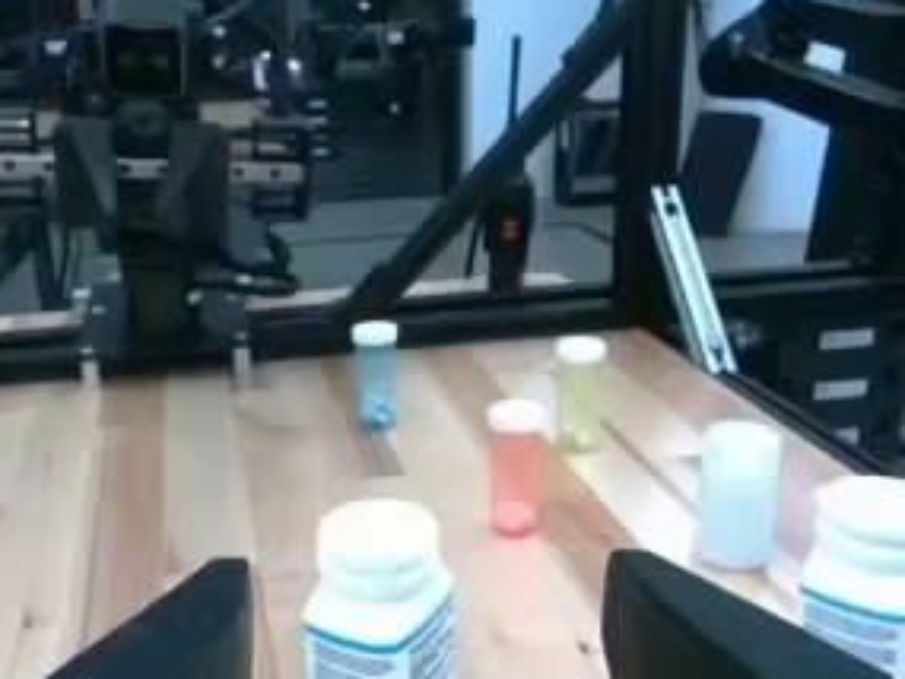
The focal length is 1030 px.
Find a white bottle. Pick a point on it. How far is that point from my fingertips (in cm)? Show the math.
Where the fingertips would meet: at (426, 603), depth ≈ 11.0 cm
White bottle: at (379, 604), depth ≈ 31.9 cm
Forward = object depth - fingertip depth = 31.9 - 11.0 = 20.9 cm
Right of the fingertips ≈ 0.5 cm
Down from the fingertips ≈ 3.7 cm
Total distance = √(forward² + right² + down²) = √(20.9² + 0.5² + 3.7²) = 21.2 cm
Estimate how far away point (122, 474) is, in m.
0.582
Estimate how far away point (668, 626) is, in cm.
8.8
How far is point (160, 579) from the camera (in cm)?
46.9
